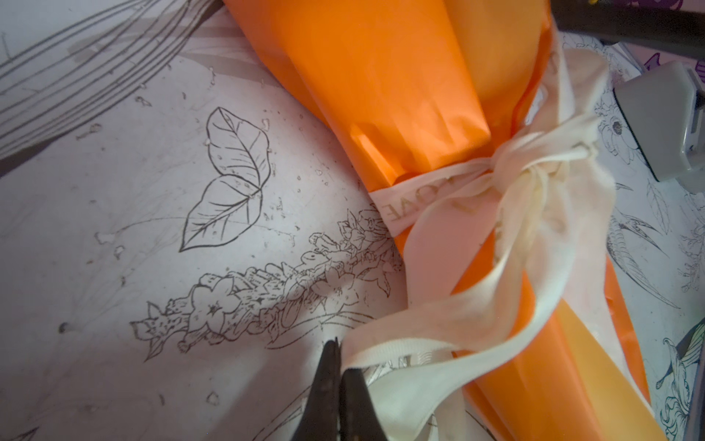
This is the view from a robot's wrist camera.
| depth reading for the spot at column 283, row 106 | 5.3 inches |
| spatial distance the spot at column 57, row 346 to the spot at column 283, row 106 | 5.0 inches |
| camera range to the spot at column 376, row 309 | 5.0 inches |
| depth of the spot at column 57, row 346 | 3.3 inches |
